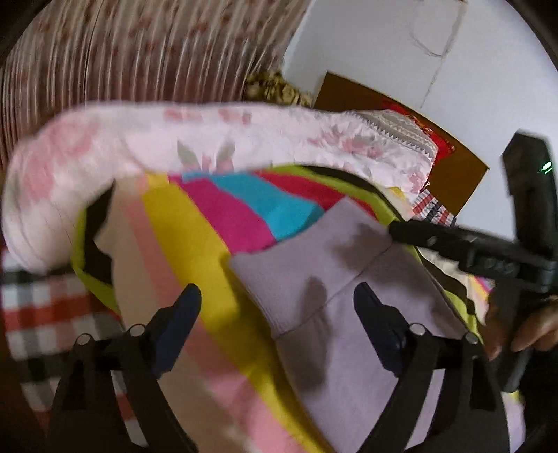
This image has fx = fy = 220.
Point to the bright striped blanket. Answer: column 195, row 244
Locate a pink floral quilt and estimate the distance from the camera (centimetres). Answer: column 174, row 139, 34.7 cm
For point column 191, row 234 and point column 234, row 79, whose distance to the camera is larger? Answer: point column 234, row 79
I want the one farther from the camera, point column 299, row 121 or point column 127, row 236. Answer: point column 299, row 121
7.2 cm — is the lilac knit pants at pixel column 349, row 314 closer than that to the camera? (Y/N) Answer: N
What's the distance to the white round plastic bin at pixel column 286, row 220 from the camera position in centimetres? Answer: no white round plastic bin visible
